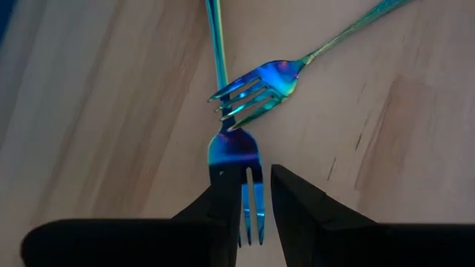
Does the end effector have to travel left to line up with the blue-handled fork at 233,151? yes
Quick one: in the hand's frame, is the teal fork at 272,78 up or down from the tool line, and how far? It's 4.0 centimeters up.
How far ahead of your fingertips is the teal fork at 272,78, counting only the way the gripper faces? Estimated 3.6 centimeters.
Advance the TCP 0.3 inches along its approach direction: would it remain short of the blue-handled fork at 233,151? yes
